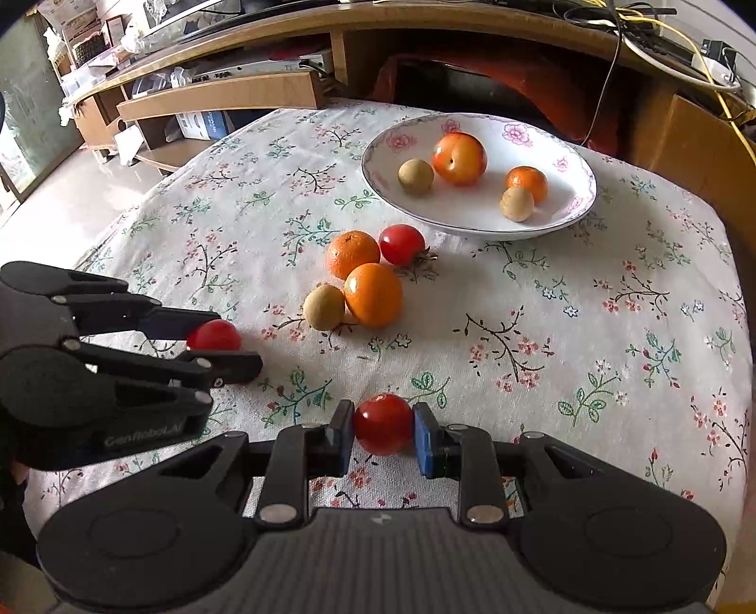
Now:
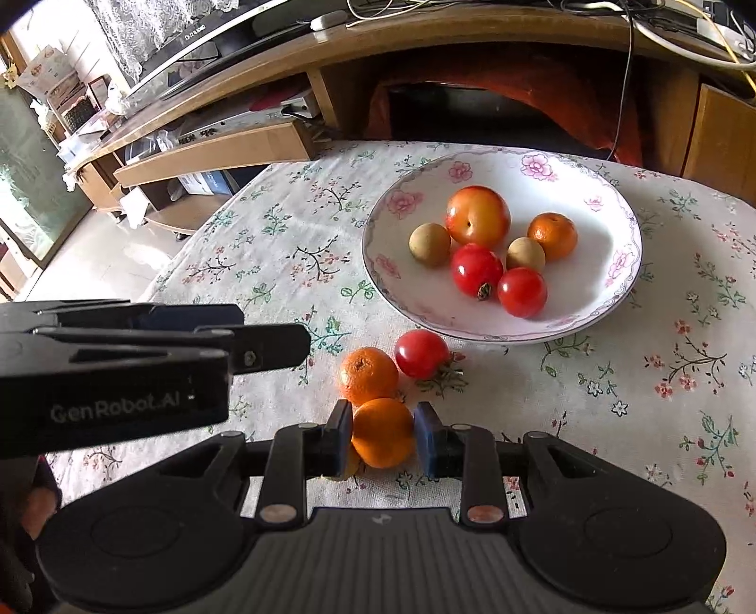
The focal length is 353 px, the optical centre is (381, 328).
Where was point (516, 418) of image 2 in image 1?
[480, 306]
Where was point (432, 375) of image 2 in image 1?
[409, 264]
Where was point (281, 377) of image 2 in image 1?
[271, 261]
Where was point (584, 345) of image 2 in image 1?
[541, 262]
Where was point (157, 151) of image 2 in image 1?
[167, 87]
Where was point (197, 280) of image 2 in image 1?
[199, 186]
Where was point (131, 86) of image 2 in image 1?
[151, 27]
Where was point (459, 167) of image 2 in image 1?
[451, 125]
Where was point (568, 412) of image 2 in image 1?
[525, 306]
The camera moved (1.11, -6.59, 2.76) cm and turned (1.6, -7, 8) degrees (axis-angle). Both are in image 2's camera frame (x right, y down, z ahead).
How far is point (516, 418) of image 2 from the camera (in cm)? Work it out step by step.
Match in image 1: (480, 306)
Lens distortion: too large to triangulate
Estimated depth ≈ 17.1 cm
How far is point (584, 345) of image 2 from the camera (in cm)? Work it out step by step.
Match in image 1: (541, 262)
Lens distortion: too large to triangulate
Estimated depth ≈ 17.9 cm
